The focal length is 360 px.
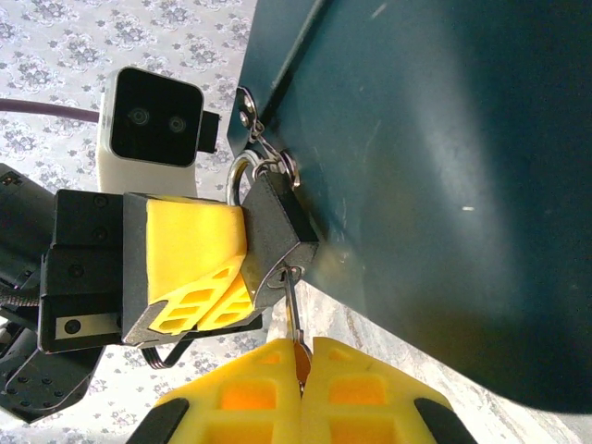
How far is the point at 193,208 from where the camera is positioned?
0.115 meters

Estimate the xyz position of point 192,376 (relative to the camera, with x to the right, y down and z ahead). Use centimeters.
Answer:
(-20.0, 29.4, 68.7)

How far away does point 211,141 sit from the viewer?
197 mm

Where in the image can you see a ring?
(287,169)

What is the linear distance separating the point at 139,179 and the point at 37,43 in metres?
0.631

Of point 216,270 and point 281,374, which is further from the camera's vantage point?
point 216,270

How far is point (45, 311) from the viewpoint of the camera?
0.146 metres

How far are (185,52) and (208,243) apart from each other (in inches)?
25.94

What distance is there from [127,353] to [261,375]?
694mm

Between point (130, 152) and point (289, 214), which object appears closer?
point (289, 214)

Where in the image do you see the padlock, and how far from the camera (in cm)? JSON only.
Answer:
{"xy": [276, 242], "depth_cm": 10.5}

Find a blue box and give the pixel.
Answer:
(444,185)

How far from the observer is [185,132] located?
0.609 feet

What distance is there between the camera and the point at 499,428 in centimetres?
16.5

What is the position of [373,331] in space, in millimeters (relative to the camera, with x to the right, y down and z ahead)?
(62, 89, 295)

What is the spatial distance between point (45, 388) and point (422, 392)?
10.16 inches

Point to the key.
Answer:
(292, 310)

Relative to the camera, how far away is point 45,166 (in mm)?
618

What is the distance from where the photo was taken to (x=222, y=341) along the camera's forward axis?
27.39 inches

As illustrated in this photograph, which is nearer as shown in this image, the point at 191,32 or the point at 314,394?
the point at 314,394

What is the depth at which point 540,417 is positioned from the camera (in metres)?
0.147
